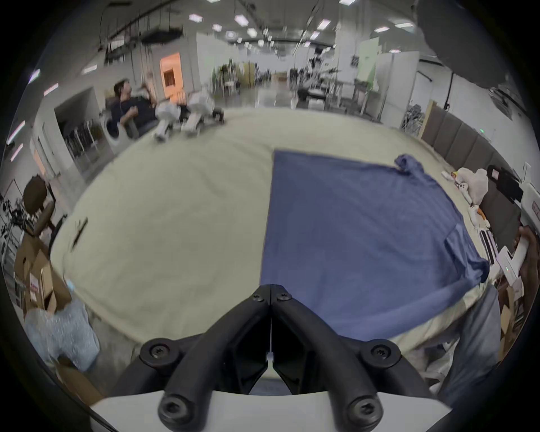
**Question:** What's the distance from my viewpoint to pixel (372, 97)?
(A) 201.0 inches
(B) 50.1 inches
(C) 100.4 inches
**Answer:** C

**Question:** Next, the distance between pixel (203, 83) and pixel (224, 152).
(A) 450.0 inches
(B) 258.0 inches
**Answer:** B

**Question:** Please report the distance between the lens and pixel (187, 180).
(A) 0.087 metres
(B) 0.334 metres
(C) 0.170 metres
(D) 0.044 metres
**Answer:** B

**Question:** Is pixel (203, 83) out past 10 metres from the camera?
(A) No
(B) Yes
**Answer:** A

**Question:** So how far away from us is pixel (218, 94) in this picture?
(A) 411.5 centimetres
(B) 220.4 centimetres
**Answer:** A

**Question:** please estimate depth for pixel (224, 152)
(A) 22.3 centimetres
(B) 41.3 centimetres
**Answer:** B

